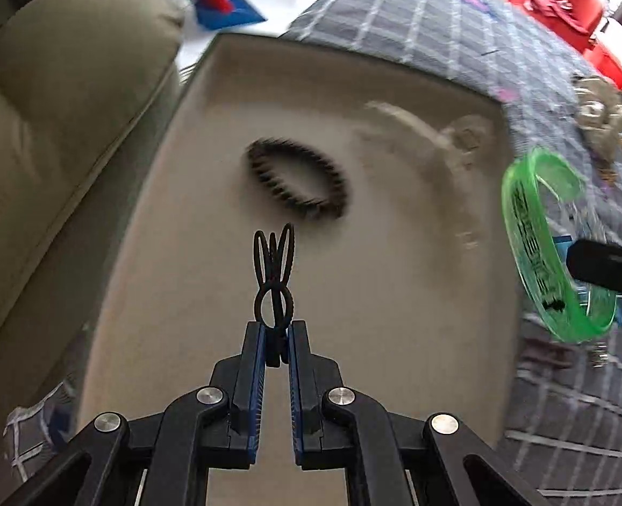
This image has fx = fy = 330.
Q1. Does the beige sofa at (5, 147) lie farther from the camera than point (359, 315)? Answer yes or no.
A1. yes

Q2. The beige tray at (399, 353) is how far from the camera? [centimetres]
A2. 17.1 cm

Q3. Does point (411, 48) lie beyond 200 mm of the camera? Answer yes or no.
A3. yes

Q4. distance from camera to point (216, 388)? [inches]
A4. 3.2 in

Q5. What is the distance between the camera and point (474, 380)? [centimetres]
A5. 17.1 cm

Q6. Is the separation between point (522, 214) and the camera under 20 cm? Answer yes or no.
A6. yes

